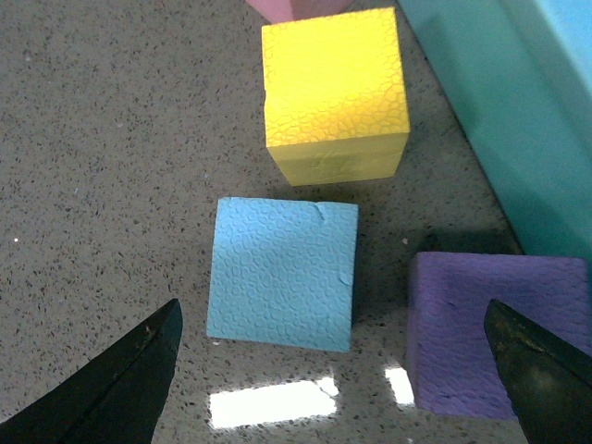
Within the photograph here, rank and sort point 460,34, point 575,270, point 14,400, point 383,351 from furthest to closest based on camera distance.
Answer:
point 14,400, point 383,351, point 460,34, point 575,270

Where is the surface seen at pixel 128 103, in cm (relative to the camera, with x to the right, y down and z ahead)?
(-10.9, -8.0, 23.6)

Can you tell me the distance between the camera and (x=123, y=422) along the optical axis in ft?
0.23

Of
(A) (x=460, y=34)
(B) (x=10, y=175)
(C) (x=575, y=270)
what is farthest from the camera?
(B) (x=10, y=175)

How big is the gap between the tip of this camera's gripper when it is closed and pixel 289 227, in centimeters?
5.2

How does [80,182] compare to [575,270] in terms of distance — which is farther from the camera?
[80,182]

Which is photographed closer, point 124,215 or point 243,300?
point 243,300

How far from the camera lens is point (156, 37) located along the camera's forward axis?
0.24m

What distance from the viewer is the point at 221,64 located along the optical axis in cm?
23.0

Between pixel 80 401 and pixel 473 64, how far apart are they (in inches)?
7.15

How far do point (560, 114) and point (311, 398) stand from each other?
0.539 feet

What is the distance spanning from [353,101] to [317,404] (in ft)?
0.49

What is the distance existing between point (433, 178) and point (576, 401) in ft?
0.46

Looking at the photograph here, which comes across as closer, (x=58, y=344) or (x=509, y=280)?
(x=509, y=280)

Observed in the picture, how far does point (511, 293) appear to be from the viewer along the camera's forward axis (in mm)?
129

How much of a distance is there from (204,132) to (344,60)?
107mm

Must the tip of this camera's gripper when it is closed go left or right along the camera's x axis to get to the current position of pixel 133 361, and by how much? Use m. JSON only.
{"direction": "left", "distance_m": 0.041}

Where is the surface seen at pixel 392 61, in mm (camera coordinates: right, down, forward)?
(38, -66, 146)

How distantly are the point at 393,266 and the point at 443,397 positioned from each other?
0.08 metres

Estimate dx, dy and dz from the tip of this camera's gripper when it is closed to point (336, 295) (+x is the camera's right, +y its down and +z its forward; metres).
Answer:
(0.007, 0.003, 0.038)

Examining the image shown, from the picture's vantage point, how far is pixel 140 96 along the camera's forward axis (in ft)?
0.77

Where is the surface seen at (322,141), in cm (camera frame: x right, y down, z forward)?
(1.0, -3.4, 14.7)

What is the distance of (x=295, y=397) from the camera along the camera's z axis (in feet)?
0.63

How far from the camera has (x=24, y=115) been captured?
0.811 ft

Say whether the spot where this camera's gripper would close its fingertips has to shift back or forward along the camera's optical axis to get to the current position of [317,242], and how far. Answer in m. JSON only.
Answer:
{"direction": "forward", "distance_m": 0.043}

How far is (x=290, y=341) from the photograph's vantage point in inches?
5.45

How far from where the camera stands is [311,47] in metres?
0.15
